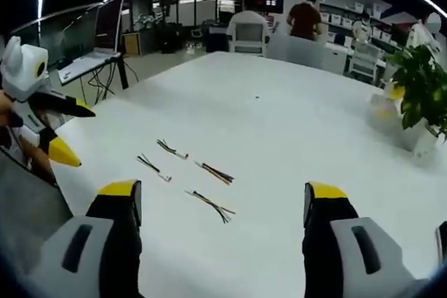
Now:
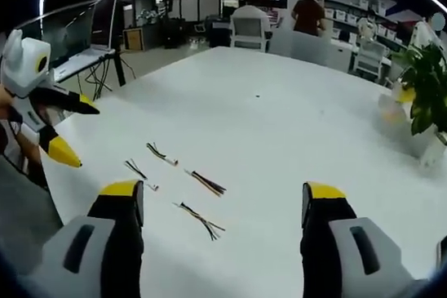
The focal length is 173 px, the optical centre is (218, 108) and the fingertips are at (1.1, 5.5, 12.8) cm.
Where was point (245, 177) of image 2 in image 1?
[250, 167]
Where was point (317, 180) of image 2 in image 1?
[319, 180]
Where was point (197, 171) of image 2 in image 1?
[206, 163]
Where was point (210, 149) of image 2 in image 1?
[216, 143]
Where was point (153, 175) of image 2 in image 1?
[166, 168]
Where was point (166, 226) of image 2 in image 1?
[180, 213]
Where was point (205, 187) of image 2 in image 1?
[214, 176]
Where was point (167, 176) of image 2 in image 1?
[179, 168]
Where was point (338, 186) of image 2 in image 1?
[339, 186]
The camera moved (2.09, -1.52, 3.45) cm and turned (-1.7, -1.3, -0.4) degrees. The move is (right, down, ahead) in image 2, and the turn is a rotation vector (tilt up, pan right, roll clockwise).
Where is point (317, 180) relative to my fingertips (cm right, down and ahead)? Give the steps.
Same point in image 1: (319, 180)
Lens distortion: too large to triangulate
Depth by eye ≈ 26.5 cm
Right of the camera ≈ 18.5 cm
Down from the camera ≈ 13.5 cm
From the fingertips = (right, down, depth) − fingertips = (18.5, 13.5, 26.5) − (1.1, 5.5, 12.8) = (17.4, 8.0, 13.7) cm
Is that point where the fingertips would close? no
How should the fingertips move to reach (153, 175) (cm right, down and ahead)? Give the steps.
Same point in image 1: (166, 168)
Lens distortion: too large to triangulate
Depth by eye ≈ 28.2 cm
Right of the camera ≈ -11.9 cm
Down from the camera ≈ 12.4 cm
From the fingertips = (right, down, depth) − fingertips = (-11.9, 12.4, 28.2) − (1.1, 5.5, 12.8) = (-13.0, 6.9, 15.4) cm
Is that point where the fingertips would close? no
